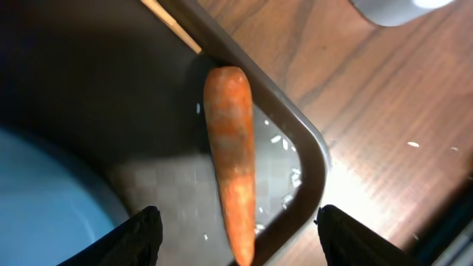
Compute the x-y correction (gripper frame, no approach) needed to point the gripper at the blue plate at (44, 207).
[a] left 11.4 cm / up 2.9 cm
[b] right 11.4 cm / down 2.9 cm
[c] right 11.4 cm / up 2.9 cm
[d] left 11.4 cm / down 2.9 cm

[d] left 11.4 cm / down 2.9 cm

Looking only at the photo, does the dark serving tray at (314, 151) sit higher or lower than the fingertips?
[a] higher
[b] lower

[a] higher

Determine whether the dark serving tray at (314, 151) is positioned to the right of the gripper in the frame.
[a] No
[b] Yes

[b] Yes

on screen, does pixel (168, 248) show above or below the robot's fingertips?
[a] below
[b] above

[a] below

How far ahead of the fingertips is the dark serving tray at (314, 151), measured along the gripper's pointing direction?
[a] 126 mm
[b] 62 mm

[b] 62 mm

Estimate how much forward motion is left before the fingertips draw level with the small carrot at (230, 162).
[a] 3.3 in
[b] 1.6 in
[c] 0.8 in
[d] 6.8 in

[b] 1.6 in

